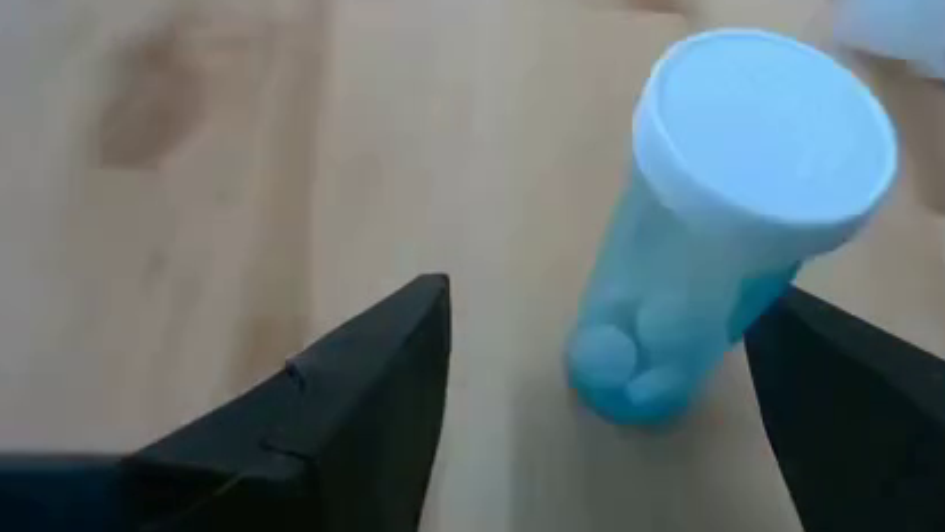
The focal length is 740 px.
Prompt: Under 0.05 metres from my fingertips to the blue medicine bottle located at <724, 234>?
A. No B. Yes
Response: B. Yes

